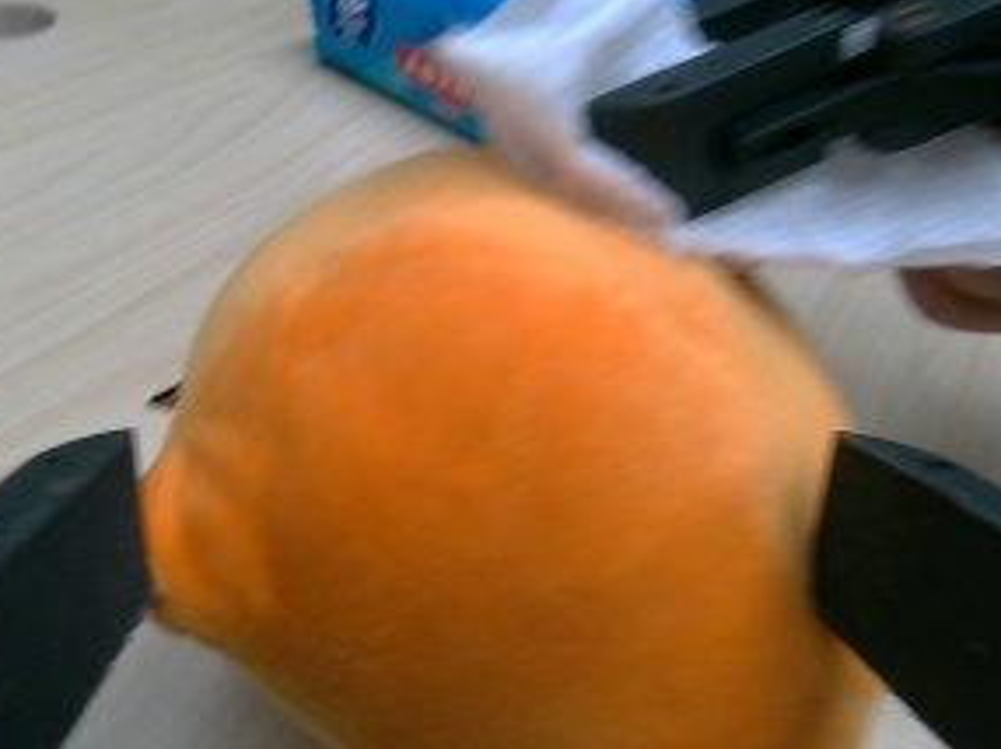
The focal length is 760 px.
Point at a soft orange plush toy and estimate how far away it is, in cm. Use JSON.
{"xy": [484, 481], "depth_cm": 9.6}
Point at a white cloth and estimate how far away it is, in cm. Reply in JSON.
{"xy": [953, 201], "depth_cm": 11.7}
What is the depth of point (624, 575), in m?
0.095
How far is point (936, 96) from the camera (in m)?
0.113
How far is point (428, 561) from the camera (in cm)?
9.6
